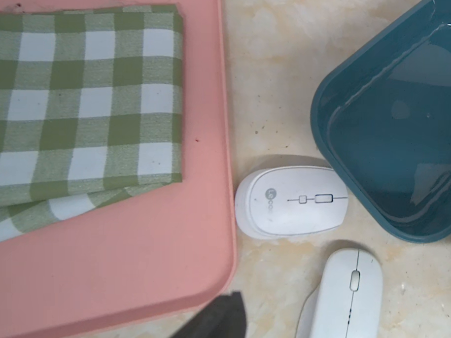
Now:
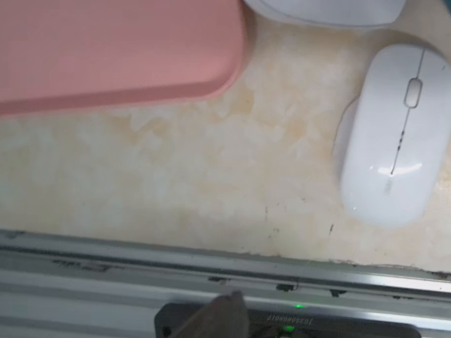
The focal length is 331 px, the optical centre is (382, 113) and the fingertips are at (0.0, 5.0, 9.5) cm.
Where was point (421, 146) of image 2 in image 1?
[363, 319]
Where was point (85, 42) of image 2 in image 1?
[95, 275]
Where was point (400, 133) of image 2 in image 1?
[348, 311]
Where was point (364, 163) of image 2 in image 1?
out of view
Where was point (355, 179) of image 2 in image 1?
out of view
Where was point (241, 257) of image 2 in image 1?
out of view
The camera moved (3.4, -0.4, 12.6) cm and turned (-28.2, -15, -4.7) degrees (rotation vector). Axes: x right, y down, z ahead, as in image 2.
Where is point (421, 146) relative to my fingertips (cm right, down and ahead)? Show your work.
Match in image 1: (363, 319)
Lens distortion: small, but non-square pixels can throw off triangulation
Depth by eye ~ 18.8 cm
Right of the camera = (x - centre x) * depth / focal length = (421 - 382) * 18.8 / 331 = 2.2 cm
Down from the camera = (y - centre y) * depth / focal length = (146 - 113) * 18.8 / 331 = 1.9 cm
From the fingertips = (right, down, depth) - fingertips = (2.2, 1.9, 18.8) - (0.0, 5.0, 9.5) = (2.2, -3.1, 9.3) cm
Would the fingertips close on that exact spot? no
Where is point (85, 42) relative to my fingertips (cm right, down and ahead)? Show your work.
Match in image 1: (95, 275)
Lens distortion: small
Corrected for the turn = (95, 275) rotated by (28.2, 15, 4.7) degrees = (233, 75)
Shift in x = 233 - 85 = 148 px
Pixels from centre = 233 - 382 = -149 px
Depth = (focal length * move right - pixels from centre * move ahead) / shift = (331 * 3.4 - (-149) * 12.6) / 148 = (1125.4 - (-1877.4)) / 148 = 3002.8 / 148 = 20.3 cm
Right of the camera ~ -18.3 cm
Down from the camera ~ -4.1 cm
From the fingertips = (right, down, depth) - fingertips = (-18.3, -4.1, 20.3) - (0.0, 5.0, 9.5) = (-18.3, -9.1, 10.8) cm
Would the fingertips close on that exact spot? no
